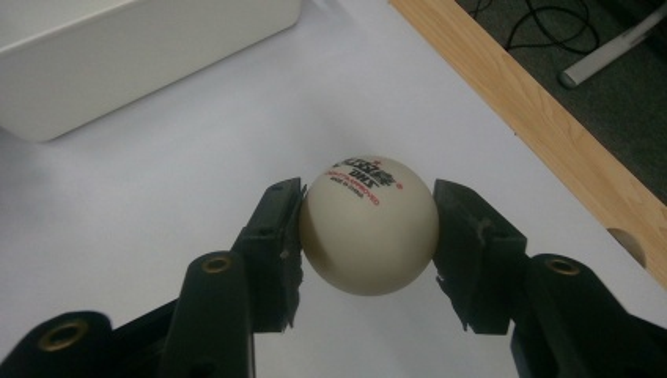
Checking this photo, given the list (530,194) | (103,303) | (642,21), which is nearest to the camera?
(103,303)

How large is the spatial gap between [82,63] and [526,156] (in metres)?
0.38

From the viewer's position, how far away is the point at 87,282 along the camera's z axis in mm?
246

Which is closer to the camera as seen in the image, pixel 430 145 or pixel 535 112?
pixel 430 145

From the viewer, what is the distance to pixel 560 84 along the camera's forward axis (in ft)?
3.98

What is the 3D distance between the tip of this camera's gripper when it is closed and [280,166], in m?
0.19

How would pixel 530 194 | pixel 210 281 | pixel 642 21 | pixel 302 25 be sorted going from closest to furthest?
pixel 210 281 < pixel 530 194 < pixel 302 25 < pixel 642 21

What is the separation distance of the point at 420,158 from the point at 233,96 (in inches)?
7.14

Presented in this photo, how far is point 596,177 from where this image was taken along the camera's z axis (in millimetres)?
361

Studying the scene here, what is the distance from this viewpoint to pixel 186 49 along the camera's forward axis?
27.8 cm

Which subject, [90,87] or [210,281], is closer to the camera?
[210,281]

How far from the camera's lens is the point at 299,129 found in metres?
0.31

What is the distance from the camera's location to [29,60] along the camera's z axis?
207 millimetres

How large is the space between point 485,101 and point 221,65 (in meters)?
0.27

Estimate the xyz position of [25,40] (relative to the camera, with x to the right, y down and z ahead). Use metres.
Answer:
(-0.178, -0.086, 0.197)

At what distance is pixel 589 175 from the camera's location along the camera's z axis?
360 millimetres

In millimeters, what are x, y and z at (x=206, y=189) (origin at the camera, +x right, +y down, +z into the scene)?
(-104, 1, 281)

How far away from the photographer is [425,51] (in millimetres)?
363

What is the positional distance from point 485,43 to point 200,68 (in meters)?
0.32

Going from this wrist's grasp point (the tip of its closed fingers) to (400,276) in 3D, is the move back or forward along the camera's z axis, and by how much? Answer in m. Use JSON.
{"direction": "back", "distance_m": 0.027}

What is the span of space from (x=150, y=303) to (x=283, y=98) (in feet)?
0.66

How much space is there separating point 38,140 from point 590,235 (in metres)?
0.48

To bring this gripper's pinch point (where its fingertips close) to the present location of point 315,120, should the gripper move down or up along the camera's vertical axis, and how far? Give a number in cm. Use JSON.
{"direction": "up", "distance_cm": 6.9}

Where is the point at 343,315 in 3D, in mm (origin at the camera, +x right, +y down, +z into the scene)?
(8, 97, 262)

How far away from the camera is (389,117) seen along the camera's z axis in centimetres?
32.8

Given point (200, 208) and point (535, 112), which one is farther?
point (535, 112)

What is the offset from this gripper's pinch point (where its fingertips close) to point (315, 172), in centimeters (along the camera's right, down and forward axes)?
(-2.4, -2.1, 18.7)
